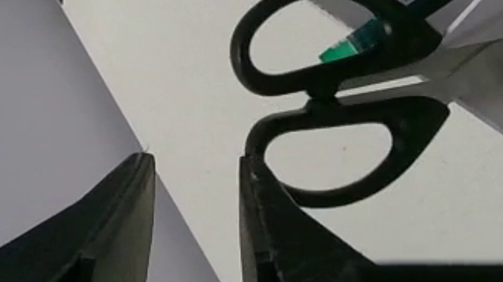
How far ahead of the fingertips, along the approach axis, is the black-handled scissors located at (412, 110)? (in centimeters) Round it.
The black-handled scissors located at (412, 110): 3 cm.

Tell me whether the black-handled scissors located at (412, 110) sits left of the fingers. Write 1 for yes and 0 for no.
0

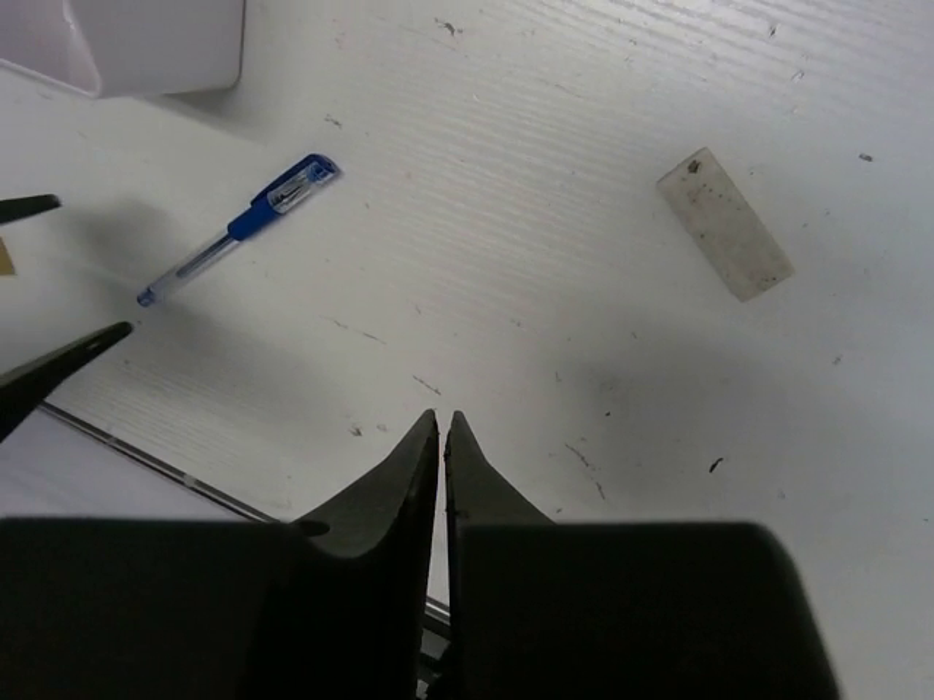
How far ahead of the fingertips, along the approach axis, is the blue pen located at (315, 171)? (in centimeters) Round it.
The blue pen located at (315, 171): 13 cm.

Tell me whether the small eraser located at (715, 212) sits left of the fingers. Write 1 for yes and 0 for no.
0

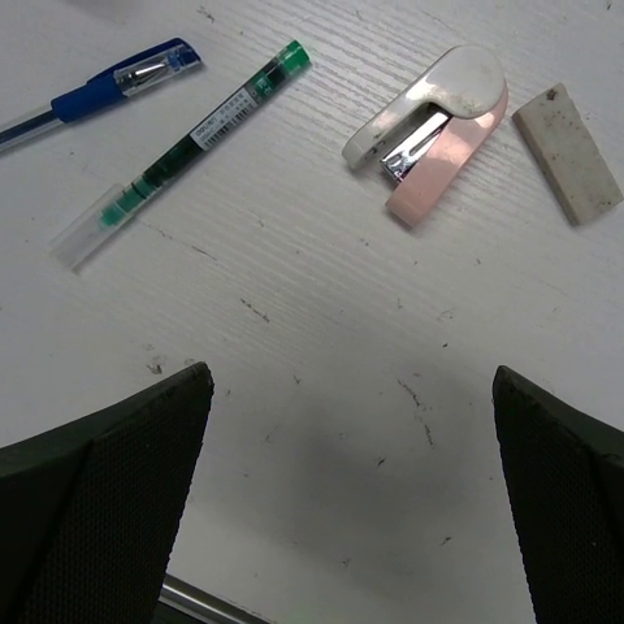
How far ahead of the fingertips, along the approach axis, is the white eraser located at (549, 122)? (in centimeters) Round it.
The white eraser located at (549, 122): 11 cm.

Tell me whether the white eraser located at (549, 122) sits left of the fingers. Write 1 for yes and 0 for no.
0

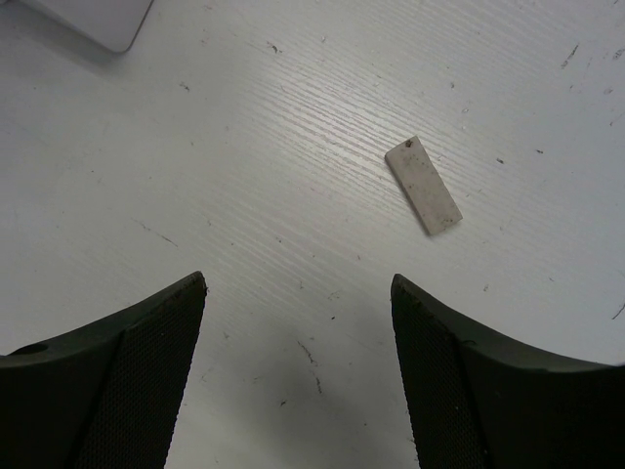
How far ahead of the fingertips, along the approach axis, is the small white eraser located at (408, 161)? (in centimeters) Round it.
The small white eraser located at (408, 161): 9 cm.

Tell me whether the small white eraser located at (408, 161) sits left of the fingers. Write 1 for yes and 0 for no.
0

